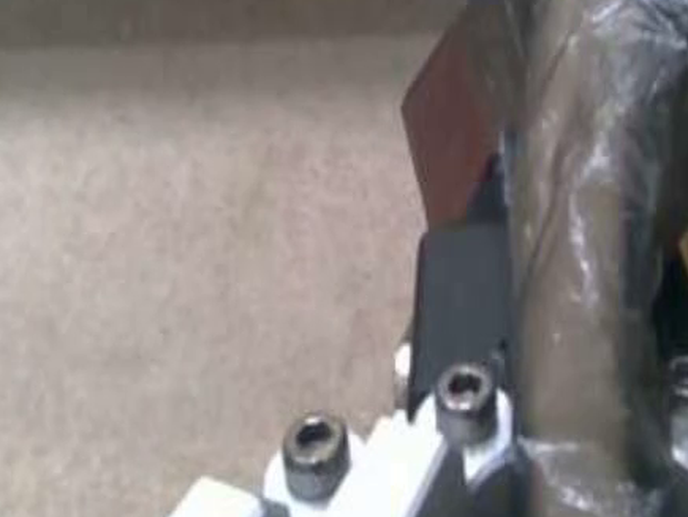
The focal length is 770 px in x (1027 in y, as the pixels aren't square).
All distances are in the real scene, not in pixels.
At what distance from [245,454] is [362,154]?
0.661 feet

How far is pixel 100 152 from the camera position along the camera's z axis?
2.264ft

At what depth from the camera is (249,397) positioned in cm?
56.5

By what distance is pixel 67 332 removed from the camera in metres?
0.617

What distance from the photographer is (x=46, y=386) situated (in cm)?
60.0

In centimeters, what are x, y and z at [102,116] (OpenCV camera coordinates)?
(-20.7, -9.5, 70.7)

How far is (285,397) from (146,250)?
15.7cm

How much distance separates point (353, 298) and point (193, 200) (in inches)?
6.11

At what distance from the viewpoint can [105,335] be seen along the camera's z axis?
608mm

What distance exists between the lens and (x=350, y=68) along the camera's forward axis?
67.7 centimetres

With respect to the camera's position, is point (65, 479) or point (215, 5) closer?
point (65, 479)

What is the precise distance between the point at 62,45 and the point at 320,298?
0.344 m

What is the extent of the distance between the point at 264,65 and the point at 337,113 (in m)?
0.084

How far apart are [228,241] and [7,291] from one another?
0.172 meters

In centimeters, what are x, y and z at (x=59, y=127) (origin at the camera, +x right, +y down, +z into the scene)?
(-24.4, -8.8, 71.1)

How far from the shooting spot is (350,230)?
1.988 ft

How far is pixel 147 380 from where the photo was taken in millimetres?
586

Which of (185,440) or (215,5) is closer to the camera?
(185,440)

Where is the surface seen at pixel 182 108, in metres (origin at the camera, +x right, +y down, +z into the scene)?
(-0.137, -0.099, 0.695)

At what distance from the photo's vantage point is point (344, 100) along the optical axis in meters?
0.665
